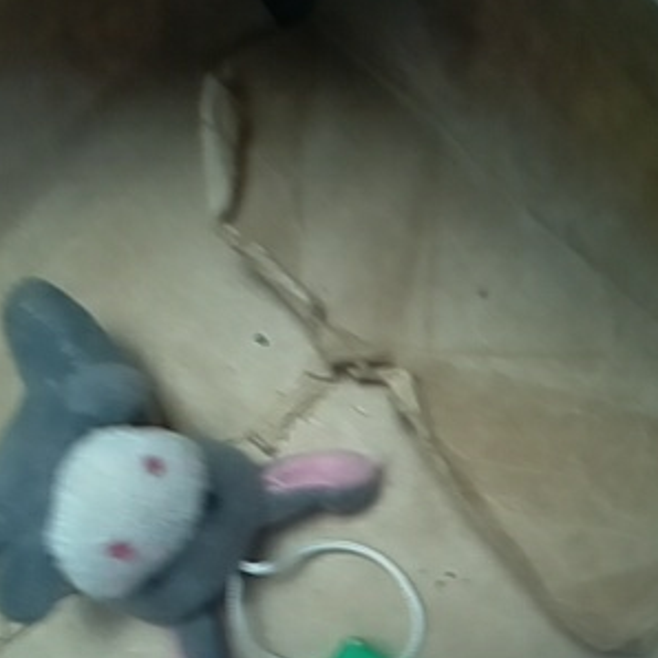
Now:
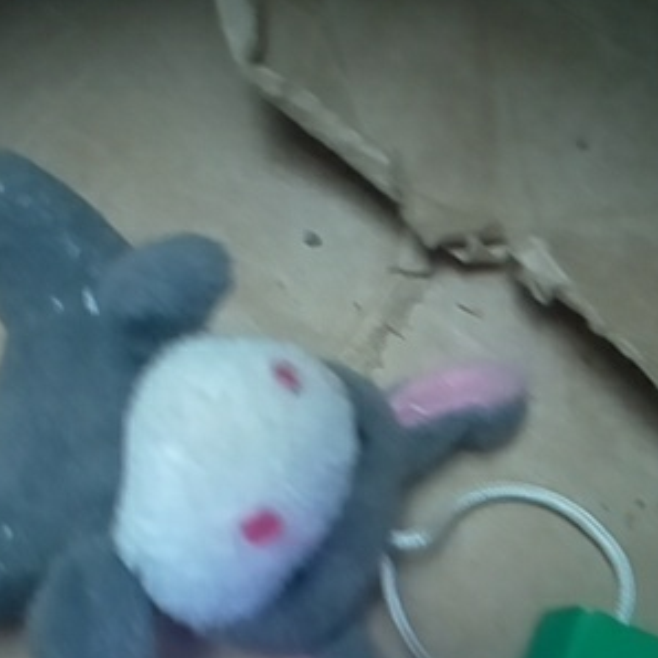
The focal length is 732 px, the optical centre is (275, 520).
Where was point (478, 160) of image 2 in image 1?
[389, 299]
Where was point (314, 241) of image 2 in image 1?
[263, 341]
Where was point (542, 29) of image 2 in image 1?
[472, 195]
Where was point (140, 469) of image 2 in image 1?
[60, 501]
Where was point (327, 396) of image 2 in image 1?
[181, 478]
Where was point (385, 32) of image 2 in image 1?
[341, 190]
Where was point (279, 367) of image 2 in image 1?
[149, 460]
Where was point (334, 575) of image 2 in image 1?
[182, 583]
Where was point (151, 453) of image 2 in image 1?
[66, 495]
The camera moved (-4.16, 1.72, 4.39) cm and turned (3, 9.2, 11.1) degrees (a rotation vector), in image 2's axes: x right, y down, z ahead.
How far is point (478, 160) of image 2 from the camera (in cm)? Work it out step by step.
Match in image 1: (389, 299)
Lens distortion: too large to triangulate
Depth ~ 11.3 cm
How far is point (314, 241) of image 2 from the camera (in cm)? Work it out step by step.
Match in image 1: (263, 341)
Lens distortion: small
With the camera's turn undone = (263, 341) rotated by (-3, -9.2, -11.1) degrees = (114, 395)
Disparity in x = 114 - 314 = -200 px
Pixels from centre = 114 - 275 = -161 px
Depth = (focal length * move right - pixels from centre * move ahead) / disparity = (732 * (-4.16) - (-161) * 4.39) / (-200) = (-3045.12 - (-706.79)) / (-200) = -2338.33 / (-200) = 11.7 cm
